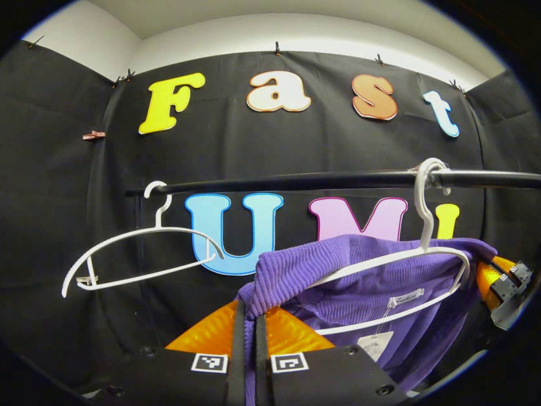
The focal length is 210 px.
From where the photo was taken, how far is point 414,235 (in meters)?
0.619

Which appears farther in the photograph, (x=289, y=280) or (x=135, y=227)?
(x=135, y=227)

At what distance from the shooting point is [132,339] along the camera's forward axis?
654 mm

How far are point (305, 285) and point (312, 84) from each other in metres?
0.803

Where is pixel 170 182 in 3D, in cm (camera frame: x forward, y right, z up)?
(68.3, -36.0, 8.5)

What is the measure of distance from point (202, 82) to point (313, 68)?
0.462 metres

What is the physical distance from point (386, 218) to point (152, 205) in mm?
845

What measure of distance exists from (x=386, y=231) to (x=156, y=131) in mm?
960

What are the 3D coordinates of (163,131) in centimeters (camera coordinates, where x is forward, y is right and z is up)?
(68.3, -41.3, 32.4)

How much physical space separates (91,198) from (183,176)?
47.8 cm

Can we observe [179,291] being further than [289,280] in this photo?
Yes

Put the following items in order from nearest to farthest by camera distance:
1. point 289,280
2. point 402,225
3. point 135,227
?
point 289,280
point 135,227
point 402,225

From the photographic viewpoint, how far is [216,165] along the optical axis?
0.677 m

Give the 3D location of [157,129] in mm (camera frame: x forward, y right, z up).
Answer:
(684, -443, 339)

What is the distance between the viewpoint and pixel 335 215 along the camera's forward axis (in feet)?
2.097

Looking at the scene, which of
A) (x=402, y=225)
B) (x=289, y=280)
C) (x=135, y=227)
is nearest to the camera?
(x=289, y=280)

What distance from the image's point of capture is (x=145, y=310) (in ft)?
2.283

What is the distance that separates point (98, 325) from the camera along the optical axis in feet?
1.816

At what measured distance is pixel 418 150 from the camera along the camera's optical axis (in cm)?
62.8

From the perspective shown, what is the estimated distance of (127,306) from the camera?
0.687 meters

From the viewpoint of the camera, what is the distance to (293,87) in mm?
666

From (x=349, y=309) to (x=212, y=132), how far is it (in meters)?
0.710
